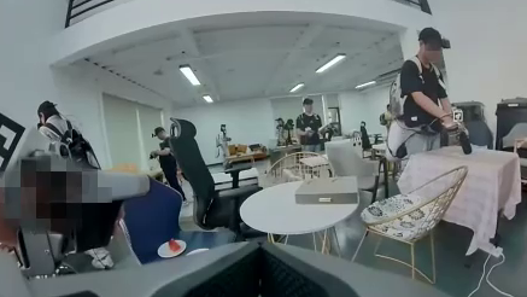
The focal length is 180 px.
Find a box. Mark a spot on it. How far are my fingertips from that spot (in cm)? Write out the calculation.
Where the fingertips would meet: at (253, 240), depth ≈ 10.7 cm
Box: at (327, 192), depth ≈ 65.1 cm
Forward = object depth - fingertip depth = 65.1 - 10.7 = 54.4 cm
Right of the fingertips ≈ 24.1 cm
Down from the fingertips ≈ 9.0 cm
Straight-line distance = √(forward² + right² + down²) = √(54.4² + 24.1² + 9.0²) = 60.2 cm
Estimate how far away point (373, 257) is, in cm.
109.7
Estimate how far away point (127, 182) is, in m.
0.156
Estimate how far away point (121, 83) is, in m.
3.323
